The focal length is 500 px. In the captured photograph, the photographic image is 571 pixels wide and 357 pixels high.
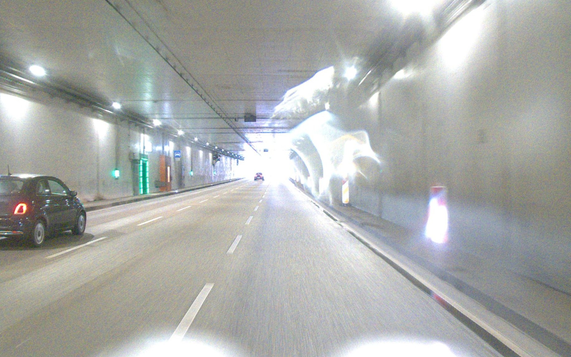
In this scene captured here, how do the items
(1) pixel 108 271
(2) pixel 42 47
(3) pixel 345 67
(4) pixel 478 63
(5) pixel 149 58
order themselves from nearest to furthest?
(1) pixel 108 271, (4) pixel 478 63, (2) pixel 42 47, (5) pixel 149 58, (3) pixel 345 67

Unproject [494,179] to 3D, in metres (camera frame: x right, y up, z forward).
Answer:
(3.40, -0.01, 8.10)

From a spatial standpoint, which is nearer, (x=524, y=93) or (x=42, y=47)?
(x=524, y=93)

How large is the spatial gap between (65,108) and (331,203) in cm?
1260

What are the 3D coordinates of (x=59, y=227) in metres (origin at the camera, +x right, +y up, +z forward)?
(-5.13, -1.07, 11.37)

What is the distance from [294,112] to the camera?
31.7 metres

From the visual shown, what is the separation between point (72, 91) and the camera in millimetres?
22132

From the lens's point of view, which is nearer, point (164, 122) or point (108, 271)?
point (108, 271)

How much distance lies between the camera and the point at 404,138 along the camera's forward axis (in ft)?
45.3

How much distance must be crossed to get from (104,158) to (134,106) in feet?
10.5

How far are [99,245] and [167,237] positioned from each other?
1.67 metres

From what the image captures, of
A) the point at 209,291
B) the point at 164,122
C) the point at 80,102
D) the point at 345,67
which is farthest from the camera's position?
the point at 164,122

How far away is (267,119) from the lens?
35484mm

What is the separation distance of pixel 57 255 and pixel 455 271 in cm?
719

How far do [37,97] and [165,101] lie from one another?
7.53 metres

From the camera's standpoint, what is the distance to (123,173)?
96.3ft

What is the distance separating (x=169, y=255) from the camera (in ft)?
31.6

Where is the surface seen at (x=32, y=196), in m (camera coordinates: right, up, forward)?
(-5.21, -0.36, 10.33)

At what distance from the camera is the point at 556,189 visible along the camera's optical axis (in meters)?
6.28

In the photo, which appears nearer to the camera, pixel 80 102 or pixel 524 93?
pixel 524 93

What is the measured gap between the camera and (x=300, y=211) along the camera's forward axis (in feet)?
68.9

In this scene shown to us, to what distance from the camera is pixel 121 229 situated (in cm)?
1410

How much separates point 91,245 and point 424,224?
764 centimetres
